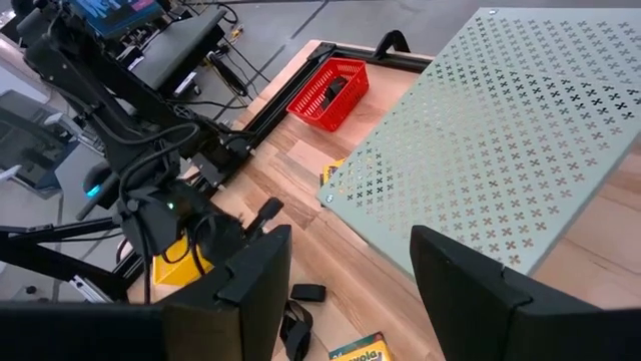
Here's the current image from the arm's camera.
### Looking at the picture, what's the actual width of the red basket near (x=324, y=118)?
15.8 centimetres.

### How far does the red basket near (x=324, y=118) lie from the point of view of this shot?
61.0 centimetres.

